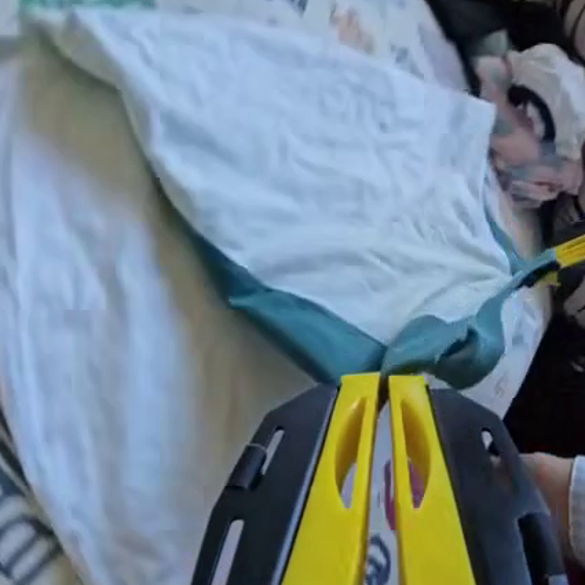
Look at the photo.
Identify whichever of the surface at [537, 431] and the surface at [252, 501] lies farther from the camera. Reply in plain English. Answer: The surface at [537, 431] is deeper.
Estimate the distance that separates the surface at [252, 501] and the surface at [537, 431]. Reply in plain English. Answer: It comes to 101.6 cm.
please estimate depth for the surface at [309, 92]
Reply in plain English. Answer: 31.8 cm.
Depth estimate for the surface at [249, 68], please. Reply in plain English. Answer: Close to 28.4 cm.
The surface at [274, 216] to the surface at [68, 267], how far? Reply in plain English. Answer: Around 13.4 cm.
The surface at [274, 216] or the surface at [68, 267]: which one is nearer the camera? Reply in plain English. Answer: The surface at [68, 267], I think.
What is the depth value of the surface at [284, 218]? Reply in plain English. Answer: The depth is 27.1 cm.
